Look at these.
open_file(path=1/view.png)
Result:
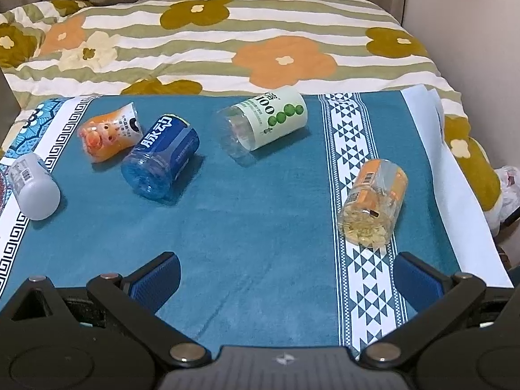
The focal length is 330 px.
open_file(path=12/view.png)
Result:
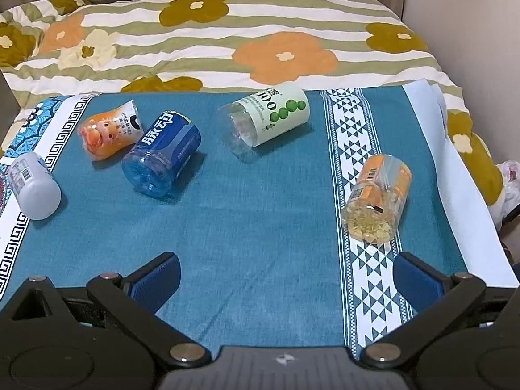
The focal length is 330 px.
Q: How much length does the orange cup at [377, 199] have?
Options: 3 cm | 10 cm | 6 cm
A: 10 cm
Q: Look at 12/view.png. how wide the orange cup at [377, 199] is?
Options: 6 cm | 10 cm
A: 6 cm
